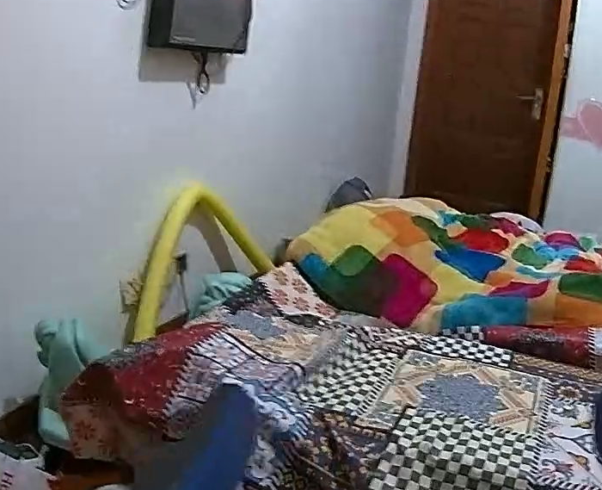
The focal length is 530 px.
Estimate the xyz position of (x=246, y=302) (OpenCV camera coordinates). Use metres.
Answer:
(-0.109, 0.112, 1.039)

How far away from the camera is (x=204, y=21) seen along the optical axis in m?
1.459

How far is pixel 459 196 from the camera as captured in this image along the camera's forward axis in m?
3.270

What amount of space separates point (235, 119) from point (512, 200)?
1993mm

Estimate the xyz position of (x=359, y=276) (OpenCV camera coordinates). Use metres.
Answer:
(0.128, 0.068, 1.164)

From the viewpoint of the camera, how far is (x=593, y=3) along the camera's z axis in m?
2.079

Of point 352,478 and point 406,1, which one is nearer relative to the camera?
point 352,478

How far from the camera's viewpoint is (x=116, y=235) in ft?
4.839

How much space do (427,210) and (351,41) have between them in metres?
1.372

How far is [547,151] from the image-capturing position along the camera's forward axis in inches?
93.49

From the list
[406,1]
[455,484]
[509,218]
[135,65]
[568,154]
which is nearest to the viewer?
[455,484]

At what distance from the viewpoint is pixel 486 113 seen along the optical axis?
3.060 meters

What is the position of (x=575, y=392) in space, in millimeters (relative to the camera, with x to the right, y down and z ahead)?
(422, 235, 725)

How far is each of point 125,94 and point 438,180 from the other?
93.72 inches

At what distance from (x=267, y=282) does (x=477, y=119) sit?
2.440m

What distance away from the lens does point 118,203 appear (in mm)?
1454

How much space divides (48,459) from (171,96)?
106.8 centimetres

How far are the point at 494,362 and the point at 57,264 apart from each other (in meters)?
1.091

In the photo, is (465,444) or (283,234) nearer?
(465,444)

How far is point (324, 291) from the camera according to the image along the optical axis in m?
1.192

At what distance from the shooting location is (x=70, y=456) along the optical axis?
1157mm

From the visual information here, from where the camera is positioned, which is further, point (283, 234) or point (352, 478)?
point (283, 234)

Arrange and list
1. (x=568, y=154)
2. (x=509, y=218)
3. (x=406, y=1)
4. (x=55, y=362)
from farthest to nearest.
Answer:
1. (x=406, y=1)
2. (x=568, y=154)
3. (x=509, y=218)
4. (x=55, y=362)
